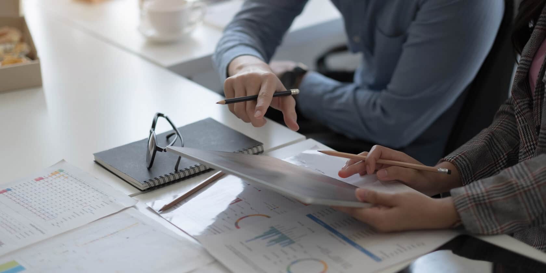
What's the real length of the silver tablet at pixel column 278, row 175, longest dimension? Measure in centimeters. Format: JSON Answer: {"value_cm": 23.4}
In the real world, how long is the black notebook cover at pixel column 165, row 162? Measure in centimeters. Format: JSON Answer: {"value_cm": 21.3}
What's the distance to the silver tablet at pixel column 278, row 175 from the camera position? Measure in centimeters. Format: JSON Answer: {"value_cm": 92.6}
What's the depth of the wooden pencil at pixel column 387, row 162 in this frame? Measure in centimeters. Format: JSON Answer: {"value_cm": 99.6}
